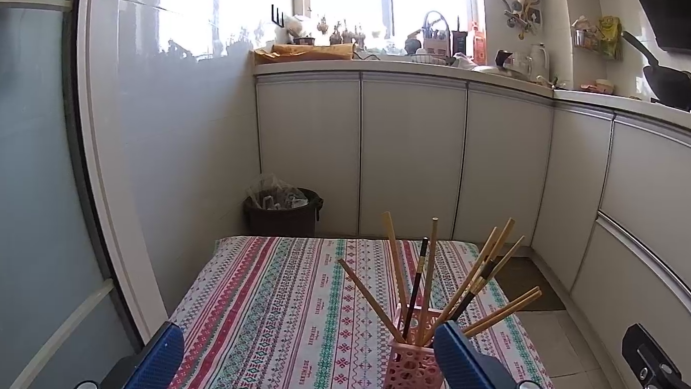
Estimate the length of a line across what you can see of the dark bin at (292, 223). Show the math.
Actual size: about 26.3 cm
Edges: (244, 212), (319, 212)
Size in pixels = 319 - 244 = 75 px
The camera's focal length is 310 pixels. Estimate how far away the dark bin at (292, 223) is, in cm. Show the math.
Distance = focal length * actual size / size in pixels = 310 * 26.3 / 75 = 108.7 cm
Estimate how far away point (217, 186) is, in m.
0.88
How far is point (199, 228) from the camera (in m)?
0.79
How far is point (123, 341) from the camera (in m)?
0.37
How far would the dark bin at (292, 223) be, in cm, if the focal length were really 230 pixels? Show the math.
Distance = focal length * actual size / size in pixels = 230 * 26.3 / 75 = 80.7 cm
